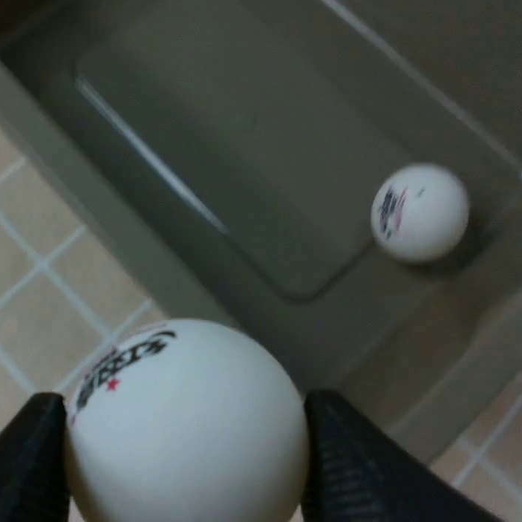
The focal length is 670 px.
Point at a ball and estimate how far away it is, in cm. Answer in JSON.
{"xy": [185, 442], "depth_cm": 9.3}
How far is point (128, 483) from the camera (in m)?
0.094
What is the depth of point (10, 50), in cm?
35.6
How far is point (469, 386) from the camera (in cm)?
20.2
